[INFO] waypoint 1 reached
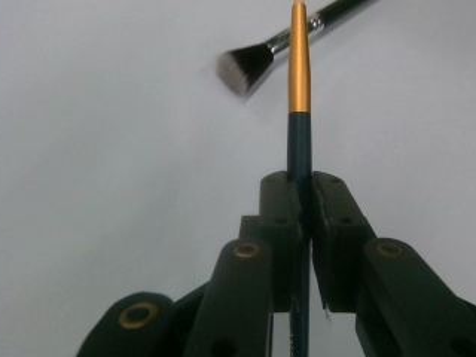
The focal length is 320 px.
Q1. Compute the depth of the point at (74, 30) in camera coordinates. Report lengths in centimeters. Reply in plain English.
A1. In this image, the depth of the point at (74, 30) is roughly 20.2 cm.

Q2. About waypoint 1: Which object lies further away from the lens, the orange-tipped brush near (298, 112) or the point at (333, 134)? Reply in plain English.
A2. From the camera's viewpoint, the farther of the orange-tipped brush near (298, 112) and the point at (333, 134) is the point at (333, 134).

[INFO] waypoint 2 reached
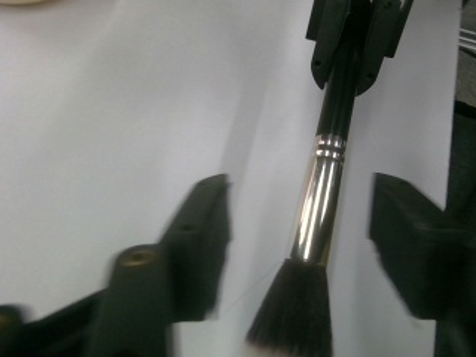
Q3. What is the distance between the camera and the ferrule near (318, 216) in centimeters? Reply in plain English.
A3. In camera coordinates, the ferrule near (318, 216) has a depth of 10.8 cm.

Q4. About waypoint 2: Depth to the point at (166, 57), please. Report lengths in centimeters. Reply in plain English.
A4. The point at (166, 57) appears at a camera distance of 21.0 cm.

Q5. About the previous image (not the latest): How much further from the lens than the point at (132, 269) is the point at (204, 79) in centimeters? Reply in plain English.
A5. The additional distance from the camera to the point at (204, 79), beyond the point at (132, 269), is 3.7 cm.

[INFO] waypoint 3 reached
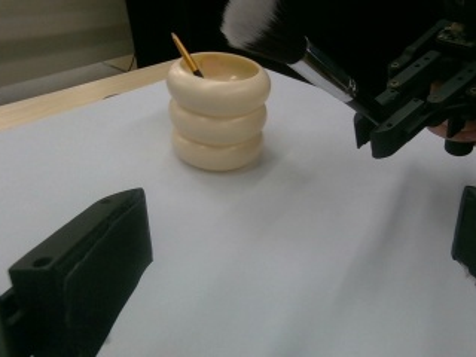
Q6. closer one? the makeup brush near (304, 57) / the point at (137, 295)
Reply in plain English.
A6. Checking the makeup brush near (304, 57) against the point at (137, 295), the one with less depth is the makeup brush near (304, 57).

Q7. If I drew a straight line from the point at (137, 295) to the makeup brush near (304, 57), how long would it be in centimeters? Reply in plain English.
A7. The distance from the point at (137, 295) to the makeup brush near (304, 57) is 19.2 cm.

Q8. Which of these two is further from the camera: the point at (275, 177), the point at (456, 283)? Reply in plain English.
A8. In this photo, of the point at (275, 177) and the point at (456, 283), the more distant one is the point at (275, 177).

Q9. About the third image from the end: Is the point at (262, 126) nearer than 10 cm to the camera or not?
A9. No

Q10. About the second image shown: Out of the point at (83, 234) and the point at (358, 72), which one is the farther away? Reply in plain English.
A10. Comparing the point at (358, 72) and the point at (83, 234), the more distant object is the point at (83, 234).

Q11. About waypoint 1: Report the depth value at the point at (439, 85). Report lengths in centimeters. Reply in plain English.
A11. Looking through the camera, the point at (439, 85) is about 20.5 cm away.

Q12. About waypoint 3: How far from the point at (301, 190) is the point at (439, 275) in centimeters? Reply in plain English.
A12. distance from the point at (439, 275) to the point at (301, 190) is roughly 14.7 cm

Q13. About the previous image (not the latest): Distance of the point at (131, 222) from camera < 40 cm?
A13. Yes

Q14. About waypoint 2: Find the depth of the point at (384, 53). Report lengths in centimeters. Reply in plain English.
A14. From where the picture was taken, the point at (384, 53) is about 13.1 cm away.

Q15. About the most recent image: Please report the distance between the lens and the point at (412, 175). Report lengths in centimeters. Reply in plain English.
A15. Along the camera's viewing axis, the point at (412, 175) is 36.6 cm out.

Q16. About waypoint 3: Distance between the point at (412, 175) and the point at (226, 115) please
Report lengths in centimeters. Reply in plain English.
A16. Measured point to point, the point at (412, 175) and the point at (226, 115) are 23.4 cm apart.

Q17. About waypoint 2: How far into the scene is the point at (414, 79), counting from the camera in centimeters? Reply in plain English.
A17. The point at (414, 79) is at a depth of 20.7 cm.

